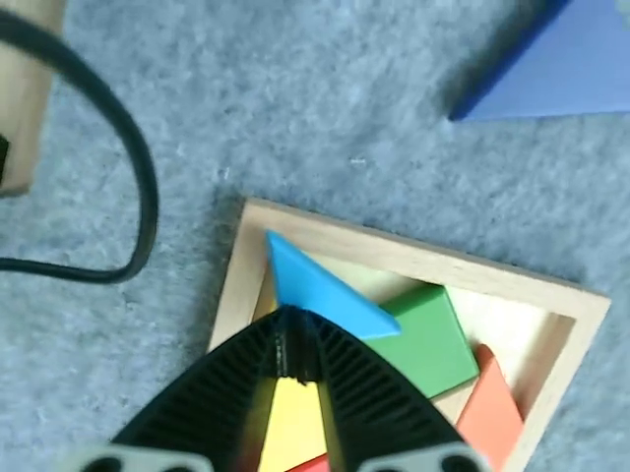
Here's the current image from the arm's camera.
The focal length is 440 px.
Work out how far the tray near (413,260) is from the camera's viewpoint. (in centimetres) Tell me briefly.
12.7 cm or so.
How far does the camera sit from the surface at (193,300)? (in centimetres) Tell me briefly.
It's about 13.4 cm away.
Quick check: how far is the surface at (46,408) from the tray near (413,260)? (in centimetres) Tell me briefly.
Roughly 12.3 cm in a straight line.
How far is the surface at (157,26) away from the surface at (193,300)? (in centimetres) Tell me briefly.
7.5 cm or so.
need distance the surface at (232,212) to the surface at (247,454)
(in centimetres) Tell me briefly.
Around 6.5 cm.
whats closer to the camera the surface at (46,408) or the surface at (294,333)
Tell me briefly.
The nearer one is the surface at (294,333).
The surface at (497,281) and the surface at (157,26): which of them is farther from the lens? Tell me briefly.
Probably the surface at (497,281).
